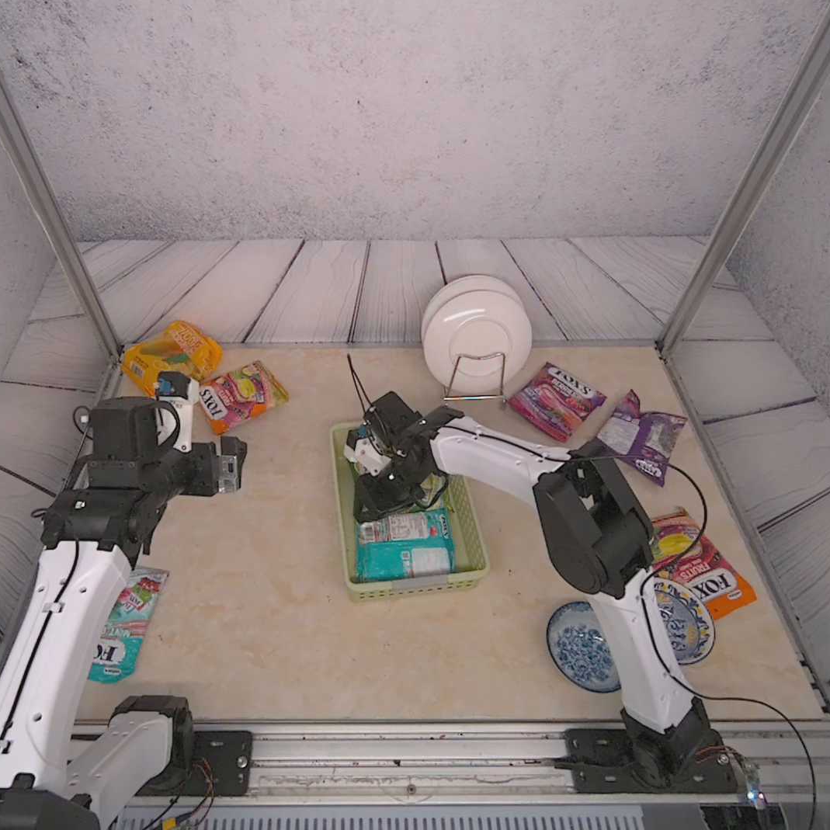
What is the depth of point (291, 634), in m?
0.861
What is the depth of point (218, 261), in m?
1.115
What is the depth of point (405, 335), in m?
1.256
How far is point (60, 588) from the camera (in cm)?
47.2
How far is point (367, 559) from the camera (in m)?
0.906
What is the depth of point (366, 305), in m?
1.190
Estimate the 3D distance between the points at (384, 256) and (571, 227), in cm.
33.9
